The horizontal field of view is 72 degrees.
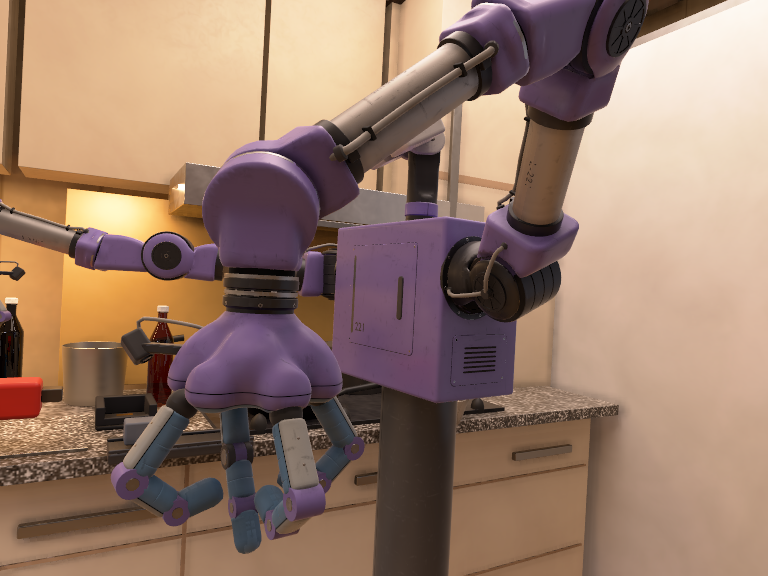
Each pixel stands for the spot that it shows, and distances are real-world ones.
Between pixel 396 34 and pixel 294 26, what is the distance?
1.490 feet

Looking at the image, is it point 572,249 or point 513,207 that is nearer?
point 513,207

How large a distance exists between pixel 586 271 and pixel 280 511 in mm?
2009

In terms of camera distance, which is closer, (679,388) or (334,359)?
(334,359)

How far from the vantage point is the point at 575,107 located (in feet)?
1.892

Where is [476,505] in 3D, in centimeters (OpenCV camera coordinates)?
(30.5, 71.6, 174.5)

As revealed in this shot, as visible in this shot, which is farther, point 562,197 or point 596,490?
point 596,490

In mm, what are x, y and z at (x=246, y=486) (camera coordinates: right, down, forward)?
(-114, 165, 441)

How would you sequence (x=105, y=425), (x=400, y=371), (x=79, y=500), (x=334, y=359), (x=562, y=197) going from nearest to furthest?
(x=334, y=359) → (x=562, y=197) → (x=400, y=371) → (x=79, y=500) → (x=105, y=425)

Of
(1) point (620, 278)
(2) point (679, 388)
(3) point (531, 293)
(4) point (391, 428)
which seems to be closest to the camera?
(3) point (531, 293)

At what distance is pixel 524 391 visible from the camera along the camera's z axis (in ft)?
6.950

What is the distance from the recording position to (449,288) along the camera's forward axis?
0.840m

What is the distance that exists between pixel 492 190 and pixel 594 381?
0.855 meters

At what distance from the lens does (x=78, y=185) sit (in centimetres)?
192.6

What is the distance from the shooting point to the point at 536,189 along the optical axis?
0.677m

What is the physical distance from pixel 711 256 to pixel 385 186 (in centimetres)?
121.6

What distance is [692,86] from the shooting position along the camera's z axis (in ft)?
5.896

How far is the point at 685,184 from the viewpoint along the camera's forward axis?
1804mm

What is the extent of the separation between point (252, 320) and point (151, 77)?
170.2 centimetres

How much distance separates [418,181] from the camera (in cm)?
100.9

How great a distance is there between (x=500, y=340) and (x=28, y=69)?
5.383 ft

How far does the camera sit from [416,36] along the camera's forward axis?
2.110m

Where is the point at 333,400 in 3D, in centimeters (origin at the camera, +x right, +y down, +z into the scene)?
(-4.4, 9.8, 46.1)
